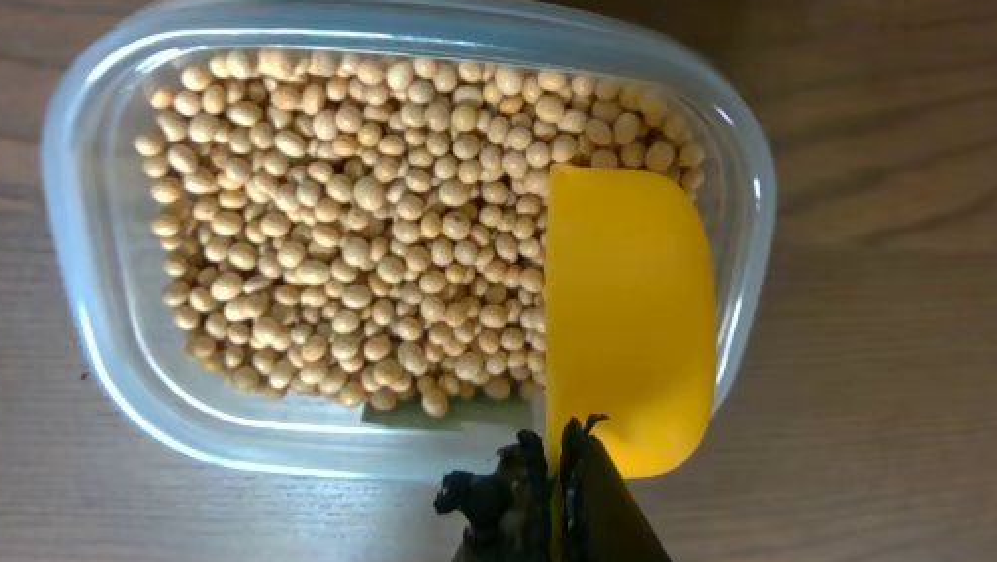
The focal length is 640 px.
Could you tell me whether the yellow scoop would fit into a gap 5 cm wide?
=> Yes
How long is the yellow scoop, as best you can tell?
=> 5.7 cm
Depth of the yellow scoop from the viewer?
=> 11.4 cm
